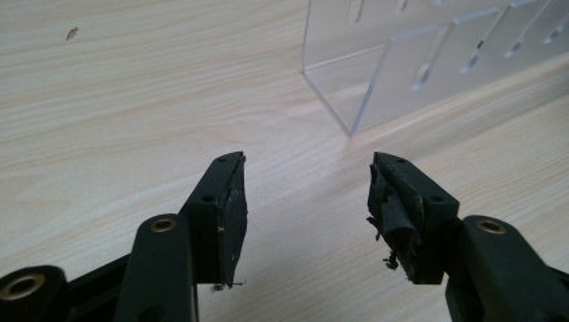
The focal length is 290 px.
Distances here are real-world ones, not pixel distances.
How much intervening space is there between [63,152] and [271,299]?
144 mm

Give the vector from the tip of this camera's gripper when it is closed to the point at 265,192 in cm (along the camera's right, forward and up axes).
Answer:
(-2.0, 4.7, -1.0)

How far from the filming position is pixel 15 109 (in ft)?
0.595

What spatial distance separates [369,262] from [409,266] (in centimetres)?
6.8

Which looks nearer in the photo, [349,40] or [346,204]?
[346,204]

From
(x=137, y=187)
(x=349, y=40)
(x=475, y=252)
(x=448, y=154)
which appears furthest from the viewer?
(x=349, y=40)

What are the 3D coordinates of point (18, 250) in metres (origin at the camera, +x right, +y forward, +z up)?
(-0.126, 0.137, -0.042)

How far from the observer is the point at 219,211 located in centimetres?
7.3

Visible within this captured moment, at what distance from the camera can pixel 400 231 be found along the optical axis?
0.081 metres

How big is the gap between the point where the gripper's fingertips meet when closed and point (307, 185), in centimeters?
5.2

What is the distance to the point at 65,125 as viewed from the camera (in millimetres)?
177

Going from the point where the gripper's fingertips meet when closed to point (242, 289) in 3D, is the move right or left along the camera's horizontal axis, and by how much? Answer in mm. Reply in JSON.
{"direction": "left", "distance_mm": 29}

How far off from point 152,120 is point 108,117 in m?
0.028

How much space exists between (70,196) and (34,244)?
2.7 centimetres

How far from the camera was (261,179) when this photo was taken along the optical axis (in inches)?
6.48

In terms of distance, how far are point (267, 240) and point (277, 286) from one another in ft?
0.072

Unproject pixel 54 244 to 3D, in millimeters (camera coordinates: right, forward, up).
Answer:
(-111, 139, -40)

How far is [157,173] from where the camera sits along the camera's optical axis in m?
0.163

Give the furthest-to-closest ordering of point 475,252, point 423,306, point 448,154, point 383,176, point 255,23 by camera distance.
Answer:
point 255,23 → point 448,154 → point 423,306 → point 383,176 → point 475,252

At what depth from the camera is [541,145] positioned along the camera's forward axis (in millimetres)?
191

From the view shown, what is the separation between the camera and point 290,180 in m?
0.166

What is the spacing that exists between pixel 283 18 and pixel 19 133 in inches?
8.09

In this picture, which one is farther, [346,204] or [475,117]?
[475,117]

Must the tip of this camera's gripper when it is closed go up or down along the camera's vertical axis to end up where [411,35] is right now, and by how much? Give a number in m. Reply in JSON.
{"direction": "up", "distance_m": 0.062}

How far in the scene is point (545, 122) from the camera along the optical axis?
0.202 meters

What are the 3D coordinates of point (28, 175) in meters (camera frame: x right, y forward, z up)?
(-0.140, 0.158, -0.008)

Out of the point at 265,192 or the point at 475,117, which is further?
the point at 475,117
